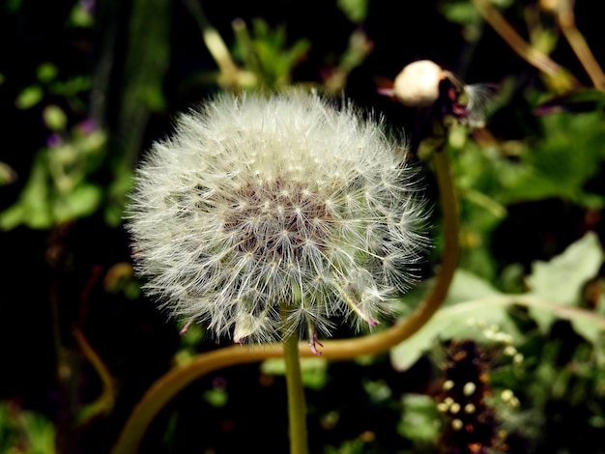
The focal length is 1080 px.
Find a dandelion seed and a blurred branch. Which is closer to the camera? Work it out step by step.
Dandelion seed: pixel (274, 219), depth: about 15.5 cm
Blurred branch: pixel (105, 382), depth: about 19.8 cm
Comparison: 15.5 < 19.8
Closer: dandelion seed
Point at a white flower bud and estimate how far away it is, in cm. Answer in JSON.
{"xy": [418, 84], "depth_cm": 15.5}
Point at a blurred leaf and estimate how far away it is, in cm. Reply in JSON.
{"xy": [459, 320], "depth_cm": 19.5}
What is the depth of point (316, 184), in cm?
15.7
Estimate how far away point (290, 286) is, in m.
0.153
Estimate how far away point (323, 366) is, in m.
0.211
